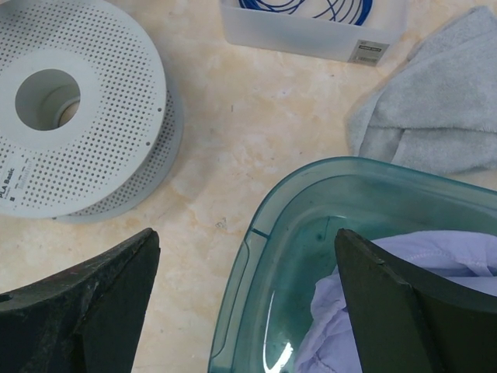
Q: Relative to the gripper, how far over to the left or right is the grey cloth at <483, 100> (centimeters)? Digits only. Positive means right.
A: 20.5
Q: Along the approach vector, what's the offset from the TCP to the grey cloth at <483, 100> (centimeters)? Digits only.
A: 17.0
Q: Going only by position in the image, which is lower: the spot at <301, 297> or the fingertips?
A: the spot at <301, 297>
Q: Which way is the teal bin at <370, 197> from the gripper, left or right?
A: right
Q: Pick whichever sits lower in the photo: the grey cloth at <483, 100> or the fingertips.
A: the fingertips
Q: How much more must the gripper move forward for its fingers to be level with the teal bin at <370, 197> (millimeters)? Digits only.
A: 108
